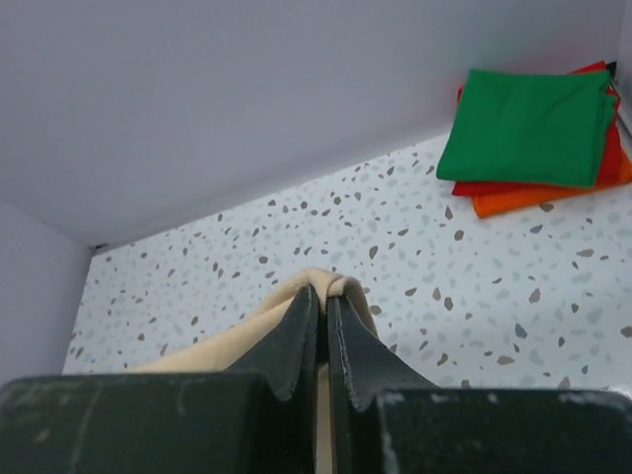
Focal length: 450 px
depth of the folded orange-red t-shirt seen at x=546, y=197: 638 millimeters.
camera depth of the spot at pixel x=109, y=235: 1078 millimeters.
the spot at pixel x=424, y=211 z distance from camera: 733 millimeters.
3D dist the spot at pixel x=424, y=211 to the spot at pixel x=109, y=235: 756 millimeters.
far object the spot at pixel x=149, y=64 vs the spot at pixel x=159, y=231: The spot at pixel x=159, y=231.
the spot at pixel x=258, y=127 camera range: 811 millimeters.
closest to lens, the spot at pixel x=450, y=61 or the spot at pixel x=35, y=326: The spot at pixel x=450, y=61.
